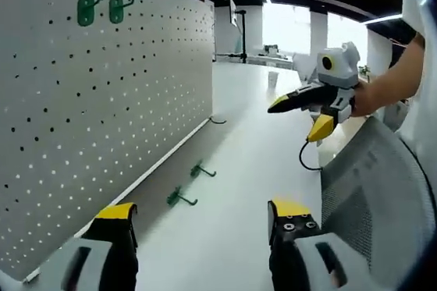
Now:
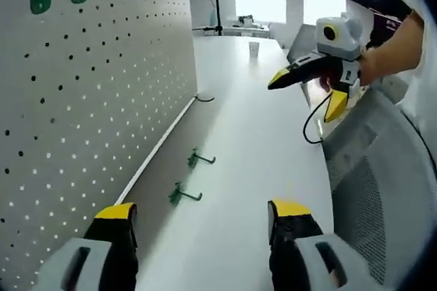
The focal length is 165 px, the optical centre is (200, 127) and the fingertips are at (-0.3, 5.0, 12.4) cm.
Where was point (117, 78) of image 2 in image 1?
[140, 90]
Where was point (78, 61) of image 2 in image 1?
[108, 71]
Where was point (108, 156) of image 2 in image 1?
[111, 160]
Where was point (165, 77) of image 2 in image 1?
[181, 96]
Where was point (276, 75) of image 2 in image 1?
[277, 100]
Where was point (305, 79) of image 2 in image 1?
[304, 106]
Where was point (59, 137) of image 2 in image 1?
[71, 135]
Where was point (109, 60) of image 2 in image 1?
[135, 74]
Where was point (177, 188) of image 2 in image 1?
[176, 192]
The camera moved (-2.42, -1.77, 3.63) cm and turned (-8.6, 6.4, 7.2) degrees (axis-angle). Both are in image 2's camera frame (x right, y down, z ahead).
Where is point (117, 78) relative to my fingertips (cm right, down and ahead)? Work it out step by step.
Match in image 1: (140, 90)
Lens distortion: too large to triangulate
Depth by eye: about 20.4 cm
Right of the camera: about -11.7 cm
Down from the camera: about -6.9 cm
Offset = (right, down, depth) - fingertips = (-11.7, -6.9, 20.4) - (-0.3, 5.0, 12.4) = (-11.4, -11.9, 8.0) cm
Between the fingers? no
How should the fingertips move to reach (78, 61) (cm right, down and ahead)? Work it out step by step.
Match in image 1: (108, 71)
Lens distortion: too large to triangulate
Depth by eye: about 13.8 cm
Right of the camera: about -13.9 cm
Down from the camera: about -7.5 cm
Offset = (right, down, depth) - fingertips = (-13.9, -7.5, 13.8) - (-0.3, 5.0, 12.4) = (-13.6, -12.5, 1.4) cm
Between the fingers? no
